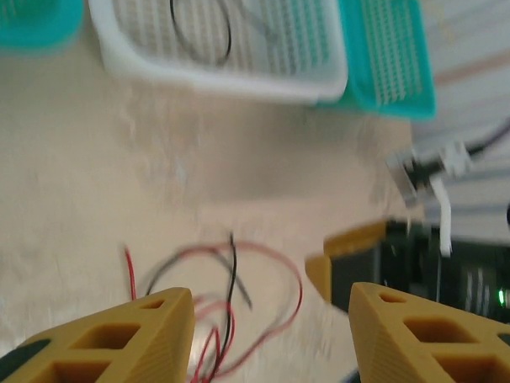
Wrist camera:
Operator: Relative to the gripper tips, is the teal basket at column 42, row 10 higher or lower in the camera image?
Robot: The teal basket at column 42, row 10 is higher in the camera image.
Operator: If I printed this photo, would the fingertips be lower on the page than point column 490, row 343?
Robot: No.
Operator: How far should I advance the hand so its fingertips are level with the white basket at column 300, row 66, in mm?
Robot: About 338 mm along the axis.
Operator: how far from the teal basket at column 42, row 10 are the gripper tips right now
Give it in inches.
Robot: About 7.9 in from the teal basket at column 42, row 10.
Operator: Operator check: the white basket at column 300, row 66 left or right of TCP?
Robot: right
